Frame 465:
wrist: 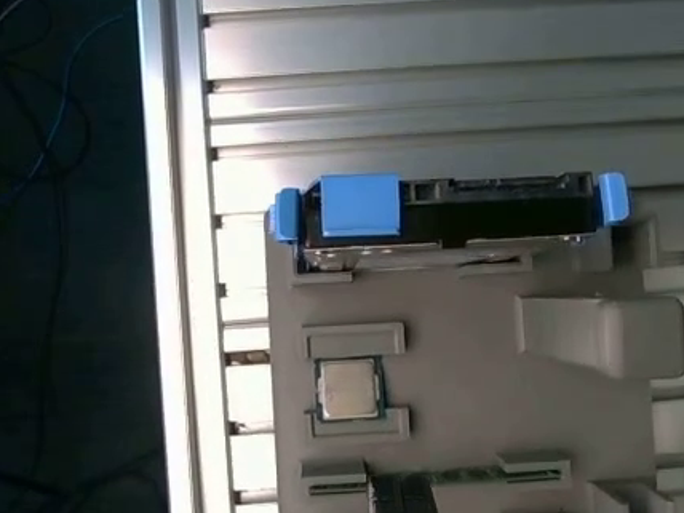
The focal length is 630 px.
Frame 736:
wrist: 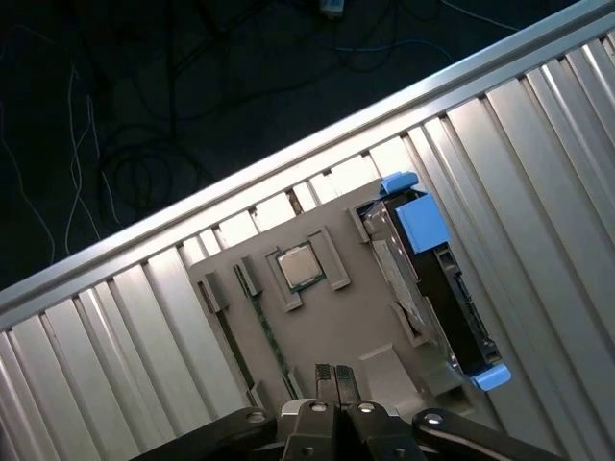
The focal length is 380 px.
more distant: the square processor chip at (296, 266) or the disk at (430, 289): the square processor chip
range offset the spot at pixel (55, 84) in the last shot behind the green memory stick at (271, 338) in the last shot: 932 millimetres
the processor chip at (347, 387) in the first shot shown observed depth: 349 millimetres
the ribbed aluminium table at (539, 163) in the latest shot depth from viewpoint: 345 millimetres
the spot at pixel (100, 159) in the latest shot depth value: 1255 millimetres
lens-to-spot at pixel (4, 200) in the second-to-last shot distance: 1183 millimetres
